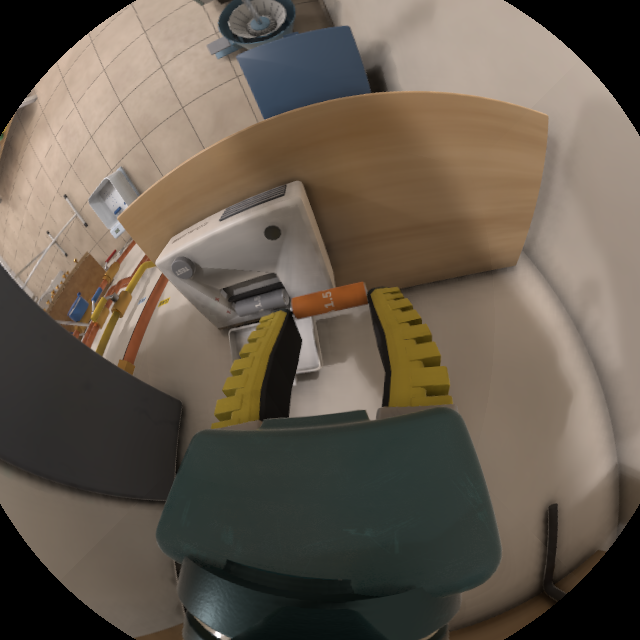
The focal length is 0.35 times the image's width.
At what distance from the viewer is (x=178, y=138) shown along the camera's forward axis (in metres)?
0.751

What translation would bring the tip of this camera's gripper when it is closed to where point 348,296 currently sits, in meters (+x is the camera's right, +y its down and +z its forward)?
(0.009, -0.015, -0.009)

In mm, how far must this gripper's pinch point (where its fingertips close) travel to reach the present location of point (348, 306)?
14

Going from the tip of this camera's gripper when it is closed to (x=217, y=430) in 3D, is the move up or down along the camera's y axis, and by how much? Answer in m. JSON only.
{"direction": "down", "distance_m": 0.032}

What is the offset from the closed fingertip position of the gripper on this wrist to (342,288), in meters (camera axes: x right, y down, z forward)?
(0.006, -0.020, -0.007)

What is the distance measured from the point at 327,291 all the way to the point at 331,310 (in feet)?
0.039

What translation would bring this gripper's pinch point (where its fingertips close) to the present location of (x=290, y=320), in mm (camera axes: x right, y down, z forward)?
(-26, -1, -3)

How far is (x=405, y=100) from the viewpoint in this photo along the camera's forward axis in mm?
89

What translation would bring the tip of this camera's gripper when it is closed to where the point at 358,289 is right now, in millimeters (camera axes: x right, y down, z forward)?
(15, -19, -10)

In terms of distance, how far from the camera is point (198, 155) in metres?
0.113

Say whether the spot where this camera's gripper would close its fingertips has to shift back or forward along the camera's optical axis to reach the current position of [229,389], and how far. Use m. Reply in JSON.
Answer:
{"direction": "back", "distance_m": 0.054}

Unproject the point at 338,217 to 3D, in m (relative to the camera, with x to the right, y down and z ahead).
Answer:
(0.015, -0.084, 0.170)

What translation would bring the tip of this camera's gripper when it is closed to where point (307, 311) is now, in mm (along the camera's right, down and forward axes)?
(-16, -6, -3)

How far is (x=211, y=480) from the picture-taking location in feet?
0.131

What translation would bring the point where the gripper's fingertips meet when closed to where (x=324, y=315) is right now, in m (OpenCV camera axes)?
(-0.003, -0.006, 0.114)

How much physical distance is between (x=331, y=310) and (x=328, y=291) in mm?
12

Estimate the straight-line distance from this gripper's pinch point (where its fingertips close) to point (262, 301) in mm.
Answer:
72

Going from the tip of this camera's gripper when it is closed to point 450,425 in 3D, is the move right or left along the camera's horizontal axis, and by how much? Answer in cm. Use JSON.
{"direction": "right", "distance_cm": 2.0}

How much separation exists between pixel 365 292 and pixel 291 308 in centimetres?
4.7

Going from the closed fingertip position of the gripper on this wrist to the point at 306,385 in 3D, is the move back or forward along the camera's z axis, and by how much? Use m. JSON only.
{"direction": "forward", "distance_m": 0.071}
